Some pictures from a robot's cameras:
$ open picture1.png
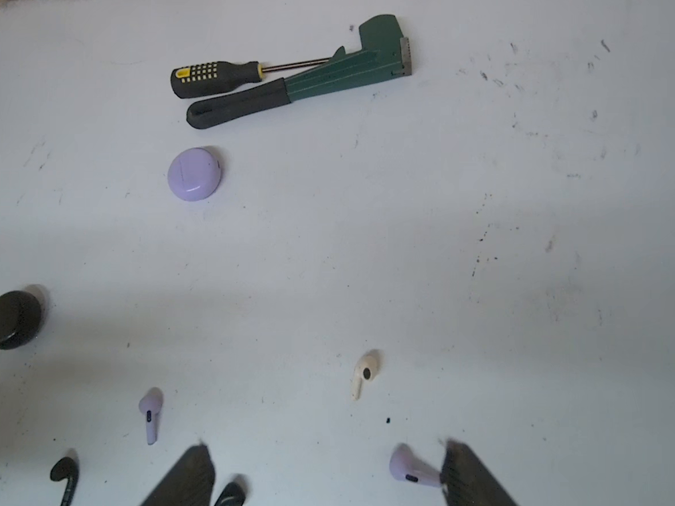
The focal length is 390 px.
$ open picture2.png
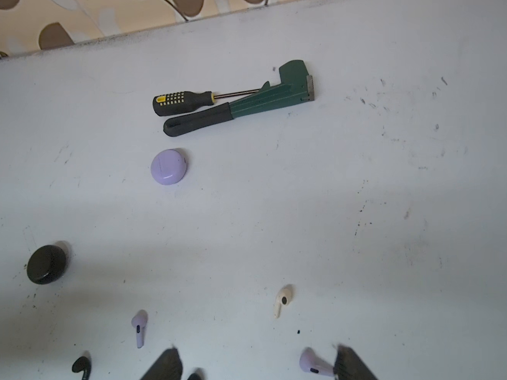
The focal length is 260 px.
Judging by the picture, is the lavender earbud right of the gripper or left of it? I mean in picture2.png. left
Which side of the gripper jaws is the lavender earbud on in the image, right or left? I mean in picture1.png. left
